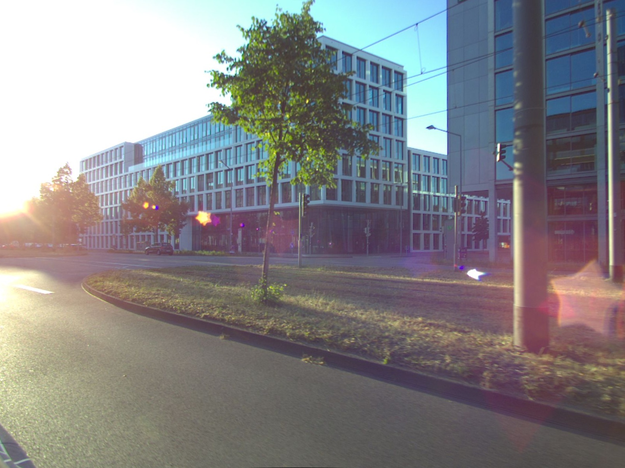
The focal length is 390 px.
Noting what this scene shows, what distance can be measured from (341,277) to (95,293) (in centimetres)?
800

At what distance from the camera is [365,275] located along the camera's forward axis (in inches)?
585

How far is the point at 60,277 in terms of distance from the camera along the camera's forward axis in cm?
1496

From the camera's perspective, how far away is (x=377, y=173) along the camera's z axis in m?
57.2

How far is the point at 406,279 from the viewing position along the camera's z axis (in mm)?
13260

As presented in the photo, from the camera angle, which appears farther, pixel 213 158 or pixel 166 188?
pixel 213 158

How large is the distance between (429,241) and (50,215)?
191 ft

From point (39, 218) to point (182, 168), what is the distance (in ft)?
89.7

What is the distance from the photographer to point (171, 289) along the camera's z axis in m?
9.10

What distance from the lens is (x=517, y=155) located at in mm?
4524

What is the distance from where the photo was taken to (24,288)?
11.7m

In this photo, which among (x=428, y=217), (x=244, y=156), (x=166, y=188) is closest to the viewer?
(x=166, y=188)

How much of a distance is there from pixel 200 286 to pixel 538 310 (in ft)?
25.9

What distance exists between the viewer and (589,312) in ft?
24.1

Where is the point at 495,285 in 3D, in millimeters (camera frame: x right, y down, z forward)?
(5283, 1449, 11420)

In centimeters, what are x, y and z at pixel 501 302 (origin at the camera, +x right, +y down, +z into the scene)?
(398, 142, 836)

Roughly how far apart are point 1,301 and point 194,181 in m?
62.5

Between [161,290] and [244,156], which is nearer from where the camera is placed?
[161,290]

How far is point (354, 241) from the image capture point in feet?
197

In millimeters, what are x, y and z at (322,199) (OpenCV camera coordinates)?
(1300, -4401, 50419)

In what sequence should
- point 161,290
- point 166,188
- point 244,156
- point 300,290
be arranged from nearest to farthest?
point 161,290 → point 300,290 → point 166,188 → point 244,156

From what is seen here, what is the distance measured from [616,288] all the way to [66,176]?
51.1m
